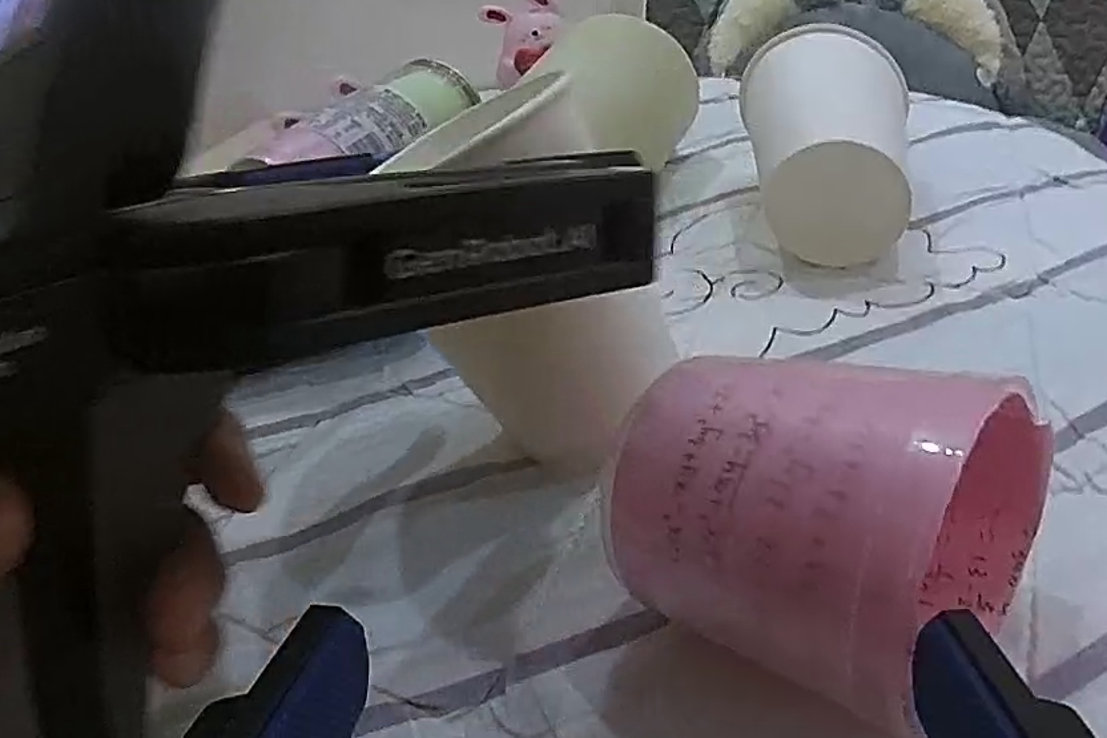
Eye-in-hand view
Input: Would it be wrong to say the paper cup at (824, 96) is in the right half of the picture?
Output: no
Input: Assuming they are the same real size, which would fill less of this camera's frame, the pink cup at (801, 511) or the paper cup at (824, 96)?
Output: the paper cup
Input: Sorting the image centre and the paper cup at (824, 96) by x ascending, which comes first, the centre or the object?
Output: the centre
Input: Is the list [the white cup at (558, 372), the pink cup at (801, 511)] already sorted by image x from largest to smallest, with x growing rightward?
Output: no
Input: A time-of-flight sensor at the camera times light round trips. Which gives the longer round trip: the pink cup at (801, 511) or the paper cup at (824, 96)?
Output: the paper cup
Input: If the column index for the white cup at (558, 372) were accidentally copied from the pink cup at (801, 511), would it be too large or too small, with columns numbered left to right?
Output: too large
